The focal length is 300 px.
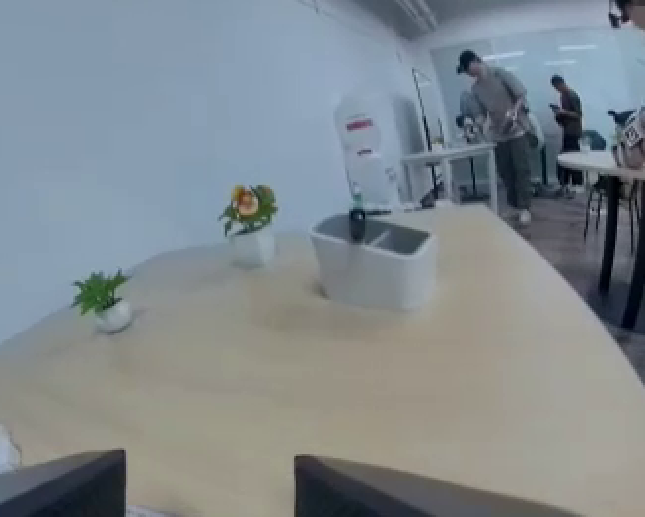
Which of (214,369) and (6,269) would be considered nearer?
(214,369)

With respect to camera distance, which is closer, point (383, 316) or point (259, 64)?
point (383, 316)

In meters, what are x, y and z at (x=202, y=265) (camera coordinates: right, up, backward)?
(-0.279, -0.011, -0.665)

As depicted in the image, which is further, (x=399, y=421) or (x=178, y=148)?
(x=178, y=148)

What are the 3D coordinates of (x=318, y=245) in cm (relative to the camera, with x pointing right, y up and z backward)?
(-0.4, 1.5, -35.2)

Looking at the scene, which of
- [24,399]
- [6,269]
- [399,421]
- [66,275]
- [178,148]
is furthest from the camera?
[178,148]

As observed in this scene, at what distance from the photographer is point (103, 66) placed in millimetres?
861

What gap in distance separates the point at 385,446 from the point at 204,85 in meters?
1.58

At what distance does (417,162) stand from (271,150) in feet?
6.78

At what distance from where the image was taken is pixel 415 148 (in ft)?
14.66

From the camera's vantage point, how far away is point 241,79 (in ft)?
4.98

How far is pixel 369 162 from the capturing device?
2.42 m

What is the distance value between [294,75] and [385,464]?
228.0 cm

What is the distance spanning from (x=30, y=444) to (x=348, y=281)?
38.4cm

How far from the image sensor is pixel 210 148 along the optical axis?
4.285ft

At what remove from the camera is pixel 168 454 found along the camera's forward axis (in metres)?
0.17

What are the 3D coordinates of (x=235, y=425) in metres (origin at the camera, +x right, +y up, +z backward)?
(-0.059, -0.126, -0.195)

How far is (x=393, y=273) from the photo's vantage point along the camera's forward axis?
0.31 m

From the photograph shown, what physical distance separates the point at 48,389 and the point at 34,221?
2.442 feet

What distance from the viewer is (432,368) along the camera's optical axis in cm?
24.0

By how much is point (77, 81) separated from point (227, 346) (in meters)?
1.16

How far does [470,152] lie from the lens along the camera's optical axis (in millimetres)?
2968

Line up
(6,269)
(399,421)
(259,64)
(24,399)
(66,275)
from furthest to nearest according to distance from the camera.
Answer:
(259,64)
(66,275)
(6,269)
(24,399)
(399,421)
